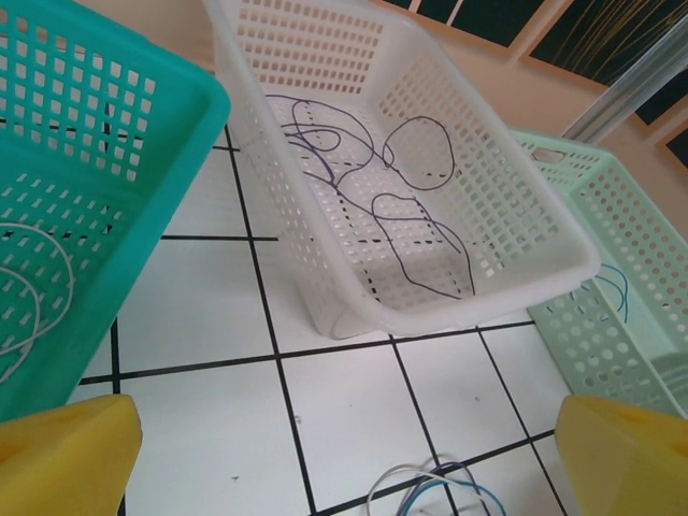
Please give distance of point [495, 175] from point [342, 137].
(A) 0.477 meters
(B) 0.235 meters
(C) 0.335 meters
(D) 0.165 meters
D
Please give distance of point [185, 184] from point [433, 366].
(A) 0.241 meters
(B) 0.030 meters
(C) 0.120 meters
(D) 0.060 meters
A
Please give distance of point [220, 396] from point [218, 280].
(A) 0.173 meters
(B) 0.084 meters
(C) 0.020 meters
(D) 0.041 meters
B
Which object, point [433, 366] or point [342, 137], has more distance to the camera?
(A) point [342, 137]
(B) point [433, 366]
A
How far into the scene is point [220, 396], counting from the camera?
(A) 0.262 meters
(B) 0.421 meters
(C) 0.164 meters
A
